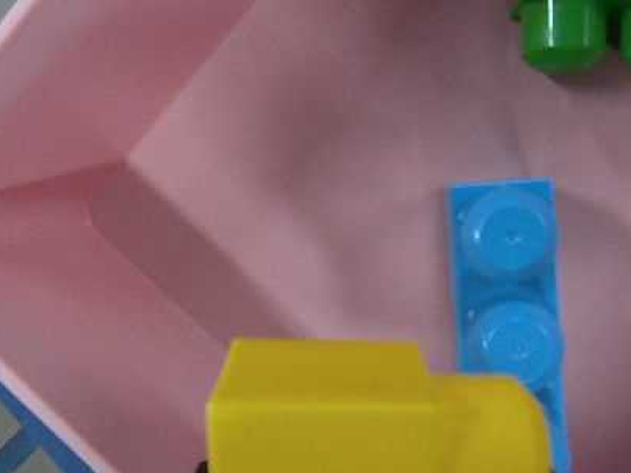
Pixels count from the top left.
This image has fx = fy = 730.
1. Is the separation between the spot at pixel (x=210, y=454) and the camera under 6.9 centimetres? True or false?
False.
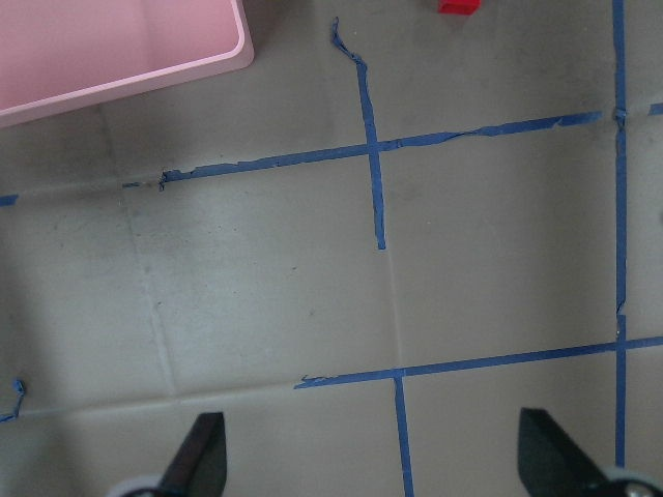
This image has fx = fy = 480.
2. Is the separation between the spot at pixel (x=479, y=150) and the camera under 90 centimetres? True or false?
True.
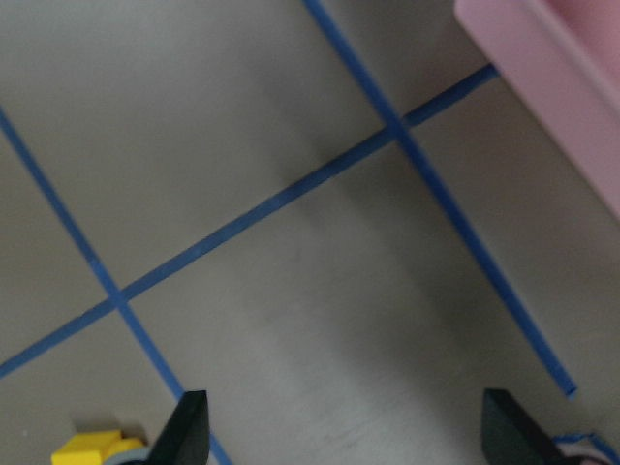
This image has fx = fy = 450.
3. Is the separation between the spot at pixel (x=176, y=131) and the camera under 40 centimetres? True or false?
True.
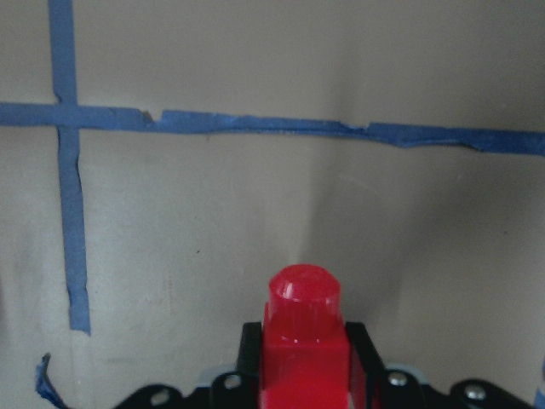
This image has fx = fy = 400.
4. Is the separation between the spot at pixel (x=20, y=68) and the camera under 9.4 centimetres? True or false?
False.
